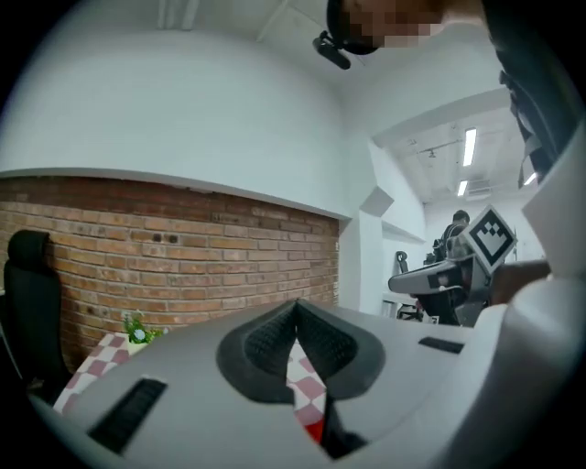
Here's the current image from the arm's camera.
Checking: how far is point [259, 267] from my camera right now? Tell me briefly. Looking through the camera, point [259, 267] is about 70.0 centimetres away.
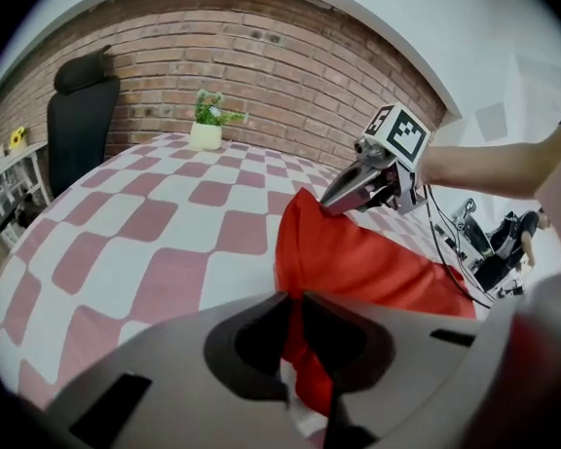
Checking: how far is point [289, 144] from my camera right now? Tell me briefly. Looking through the camera, point [289, 144] is about 60.3 centimetres away.
